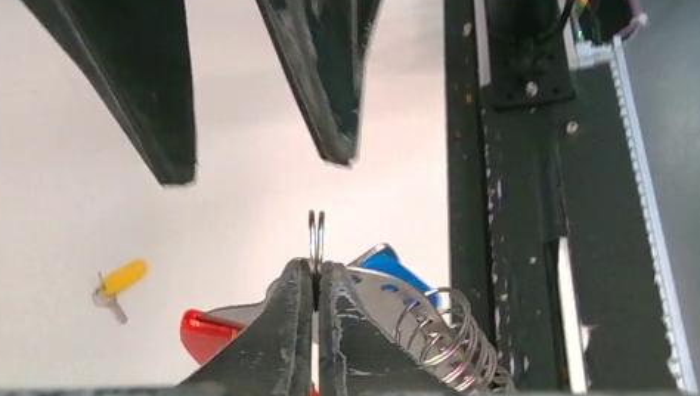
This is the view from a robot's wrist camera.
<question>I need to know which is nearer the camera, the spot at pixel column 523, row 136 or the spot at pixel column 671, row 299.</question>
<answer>spot at pixel column 671, row 299</answer>
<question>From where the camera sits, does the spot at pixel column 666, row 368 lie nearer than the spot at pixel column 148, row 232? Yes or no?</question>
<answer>Yes</answer>
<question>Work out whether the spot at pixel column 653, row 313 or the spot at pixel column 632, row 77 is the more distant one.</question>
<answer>spot at pixel column 632, row 77</answer>
